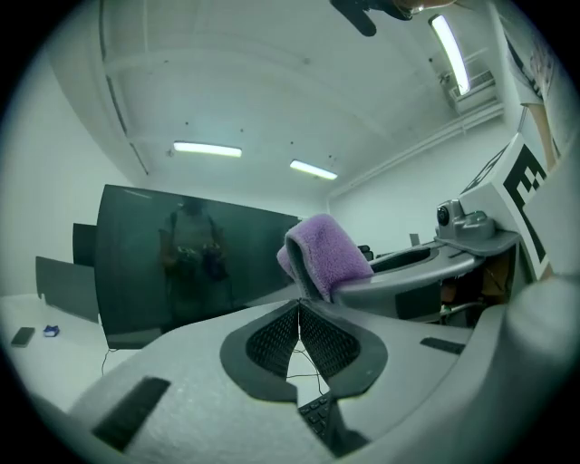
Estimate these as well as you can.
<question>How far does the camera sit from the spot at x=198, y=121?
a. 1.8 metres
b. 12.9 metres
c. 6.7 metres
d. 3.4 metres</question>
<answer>a</answer>
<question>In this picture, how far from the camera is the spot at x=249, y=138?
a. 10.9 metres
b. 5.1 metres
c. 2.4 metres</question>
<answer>c</answer>
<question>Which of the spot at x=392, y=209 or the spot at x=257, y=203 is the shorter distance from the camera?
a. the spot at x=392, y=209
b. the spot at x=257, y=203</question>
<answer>a</answer>
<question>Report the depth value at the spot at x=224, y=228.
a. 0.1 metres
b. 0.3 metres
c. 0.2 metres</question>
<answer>b</answer>
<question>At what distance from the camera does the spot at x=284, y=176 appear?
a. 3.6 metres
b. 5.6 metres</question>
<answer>a</answer>
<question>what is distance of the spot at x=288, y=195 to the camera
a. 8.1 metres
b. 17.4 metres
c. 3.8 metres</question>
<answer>c</answer>
